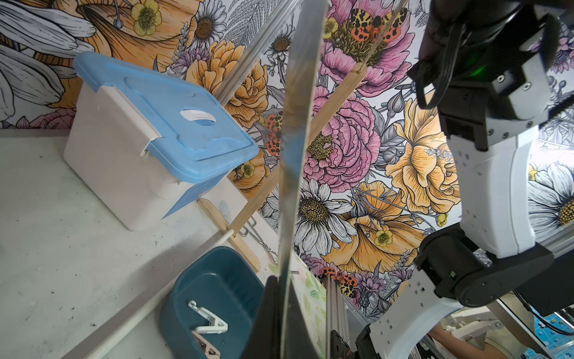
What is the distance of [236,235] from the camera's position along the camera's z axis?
526 millimetres

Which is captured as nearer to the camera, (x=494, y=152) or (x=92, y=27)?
(x=494, y=152)

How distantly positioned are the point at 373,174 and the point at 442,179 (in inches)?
7.99

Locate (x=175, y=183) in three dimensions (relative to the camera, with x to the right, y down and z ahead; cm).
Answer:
(-15.7, 1.3, 30.0)

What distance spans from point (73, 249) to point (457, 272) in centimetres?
55.0

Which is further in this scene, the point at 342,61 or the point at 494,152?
the point at 342,61

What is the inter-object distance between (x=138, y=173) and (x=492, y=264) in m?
0.53

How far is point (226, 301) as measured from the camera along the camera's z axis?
39.2 centimetres

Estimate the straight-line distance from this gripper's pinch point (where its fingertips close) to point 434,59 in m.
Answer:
0.24

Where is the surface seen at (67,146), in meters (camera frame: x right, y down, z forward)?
(-0.358, -0.043, 0.337)

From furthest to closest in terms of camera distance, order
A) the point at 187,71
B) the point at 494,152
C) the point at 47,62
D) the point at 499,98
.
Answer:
the point at 187,71
the point at 47,62
the point at 494,152
the point at 499,98

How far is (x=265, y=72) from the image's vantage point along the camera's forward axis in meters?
0.71

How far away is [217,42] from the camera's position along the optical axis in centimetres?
56.2

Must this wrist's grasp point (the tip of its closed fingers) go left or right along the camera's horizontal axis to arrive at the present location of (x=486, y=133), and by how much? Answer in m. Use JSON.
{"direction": "right", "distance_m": 0.211}

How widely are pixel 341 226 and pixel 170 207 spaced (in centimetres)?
57.8

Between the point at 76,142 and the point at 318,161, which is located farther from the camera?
the point at 318,161

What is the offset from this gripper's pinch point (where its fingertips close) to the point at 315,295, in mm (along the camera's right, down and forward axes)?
(109, 306, 534)

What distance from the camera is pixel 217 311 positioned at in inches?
14.44

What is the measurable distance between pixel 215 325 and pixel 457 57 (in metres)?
0.46

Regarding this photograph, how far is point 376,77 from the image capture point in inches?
24.98

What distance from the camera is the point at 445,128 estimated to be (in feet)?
0.83

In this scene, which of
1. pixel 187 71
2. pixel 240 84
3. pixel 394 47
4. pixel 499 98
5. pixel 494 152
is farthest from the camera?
pixel 240 84

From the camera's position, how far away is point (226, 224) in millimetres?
530

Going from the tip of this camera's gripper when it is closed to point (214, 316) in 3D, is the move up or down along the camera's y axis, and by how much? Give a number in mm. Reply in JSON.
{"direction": "down", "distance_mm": 178}

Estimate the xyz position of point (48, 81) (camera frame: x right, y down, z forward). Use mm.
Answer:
(-391, -145, 338)

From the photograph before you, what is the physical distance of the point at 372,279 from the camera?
2.449 ft

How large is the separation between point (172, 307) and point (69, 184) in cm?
26.4
